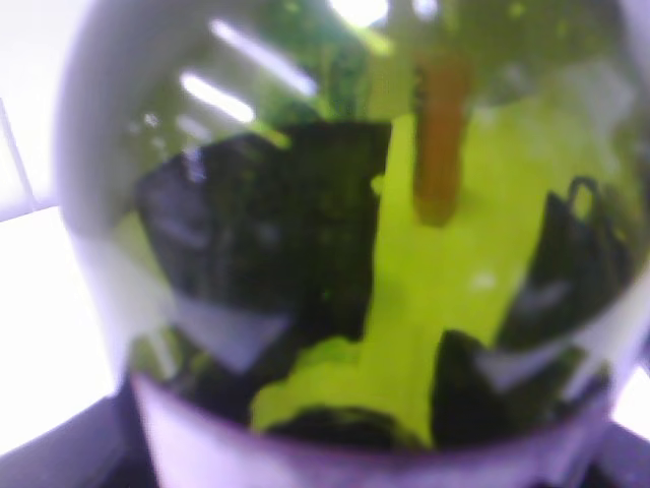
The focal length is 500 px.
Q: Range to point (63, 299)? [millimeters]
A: The depth is 245 mm.
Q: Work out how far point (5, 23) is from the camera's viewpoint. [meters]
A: Close to 0.289 m.
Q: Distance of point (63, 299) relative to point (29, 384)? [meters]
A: About 0.052 m apart.
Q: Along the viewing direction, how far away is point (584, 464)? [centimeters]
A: Looks like 6.7 cm.
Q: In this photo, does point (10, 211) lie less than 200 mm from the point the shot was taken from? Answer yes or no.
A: no
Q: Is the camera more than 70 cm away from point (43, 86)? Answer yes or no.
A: no
